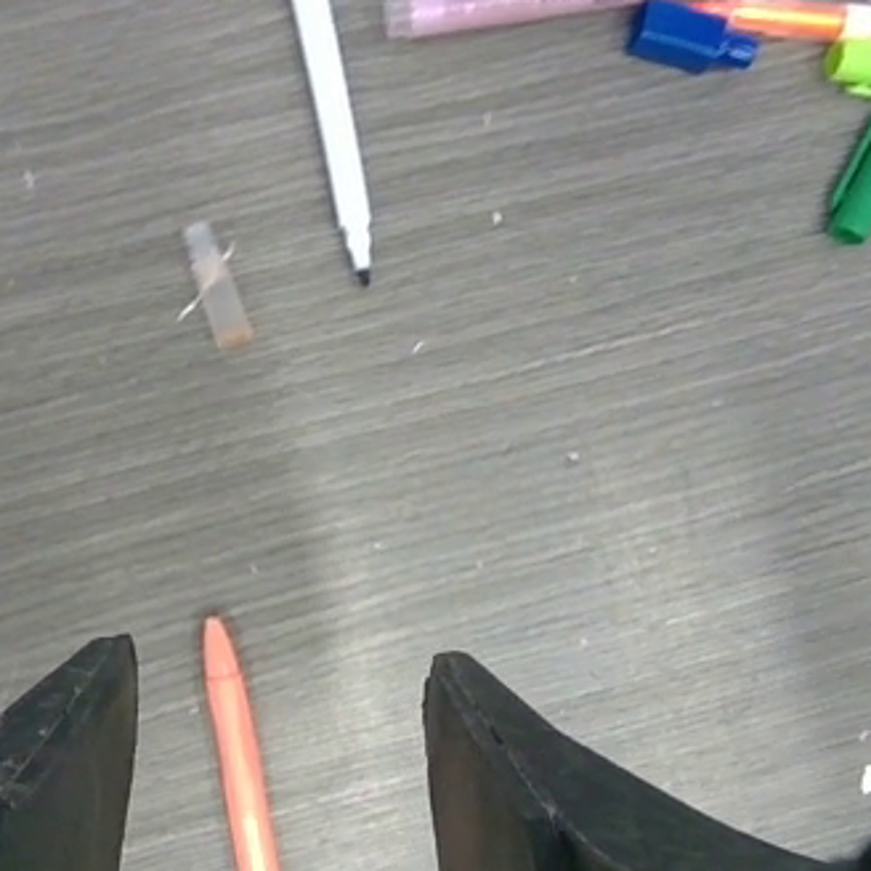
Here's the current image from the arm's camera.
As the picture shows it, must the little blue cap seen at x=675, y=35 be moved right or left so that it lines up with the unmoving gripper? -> Left.
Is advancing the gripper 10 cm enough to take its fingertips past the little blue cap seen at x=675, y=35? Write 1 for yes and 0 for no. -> 0
